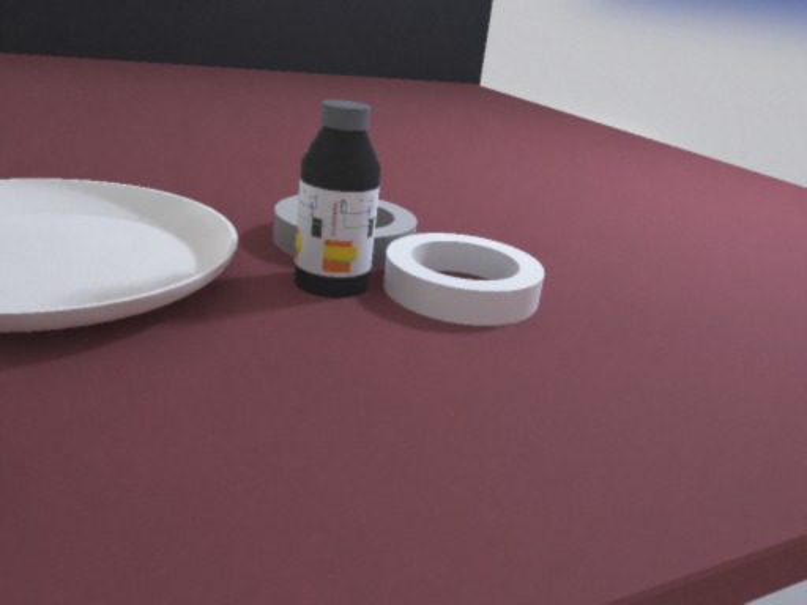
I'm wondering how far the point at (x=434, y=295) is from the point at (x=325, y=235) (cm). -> Approx. 7.8 cm.
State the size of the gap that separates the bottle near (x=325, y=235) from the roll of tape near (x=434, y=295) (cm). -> Approx. 1.0 cm.
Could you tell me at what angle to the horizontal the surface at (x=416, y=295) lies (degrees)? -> Approx. 90°.
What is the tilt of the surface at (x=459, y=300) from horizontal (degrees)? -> Approx. 90°.
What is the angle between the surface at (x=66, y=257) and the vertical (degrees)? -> Approx. 90°.
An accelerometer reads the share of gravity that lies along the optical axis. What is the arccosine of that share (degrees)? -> Approx. 67°.
